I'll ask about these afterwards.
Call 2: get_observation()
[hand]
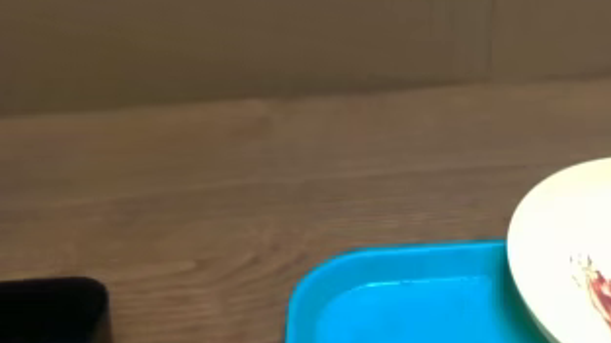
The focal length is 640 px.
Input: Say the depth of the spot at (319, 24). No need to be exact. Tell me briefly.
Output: It's roughly 59 cm from the lens.
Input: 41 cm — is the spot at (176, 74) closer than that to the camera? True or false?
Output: False
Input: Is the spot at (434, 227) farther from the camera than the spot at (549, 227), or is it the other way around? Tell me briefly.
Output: The spot at (434, 227) is the farther one.
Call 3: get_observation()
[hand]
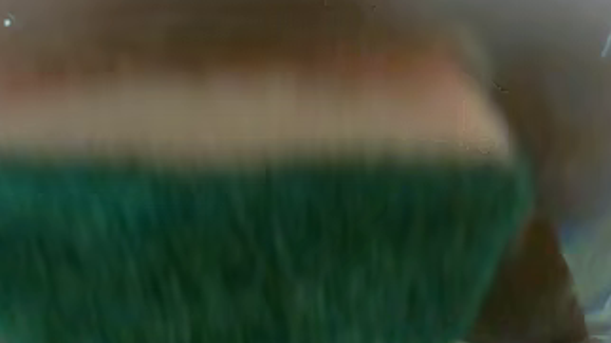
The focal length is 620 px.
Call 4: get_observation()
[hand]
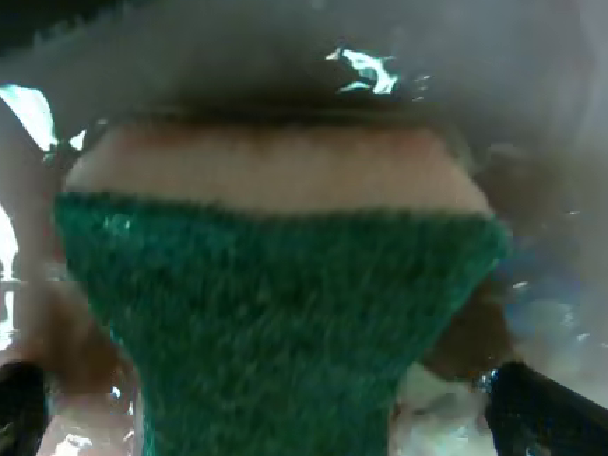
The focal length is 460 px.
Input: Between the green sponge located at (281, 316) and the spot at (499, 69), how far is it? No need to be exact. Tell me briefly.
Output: 5 cm or so.
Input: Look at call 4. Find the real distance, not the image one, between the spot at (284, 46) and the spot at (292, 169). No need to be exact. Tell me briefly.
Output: Estimated: 2 cm.
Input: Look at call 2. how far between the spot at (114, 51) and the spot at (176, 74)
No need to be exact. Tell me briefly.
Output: That's roughly 6 cm.
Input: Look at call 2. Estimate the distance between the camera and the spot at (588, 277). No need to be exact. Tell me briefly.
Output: It's 33 cm away.
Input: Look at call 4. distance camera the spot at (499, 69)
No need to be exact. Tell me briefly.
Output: Roughly 7 cm from the viewpoint.
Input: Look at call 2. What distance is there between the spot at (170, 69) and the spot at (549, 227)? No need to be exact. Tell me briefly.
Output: Straight line: 40 cm.
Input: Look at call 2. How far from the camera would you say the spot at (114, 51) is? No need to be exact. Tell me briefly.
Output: Looks like 62 cm.
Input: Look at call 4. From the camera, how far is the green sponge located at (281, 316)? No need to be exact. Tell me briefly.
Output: About 7 cm.
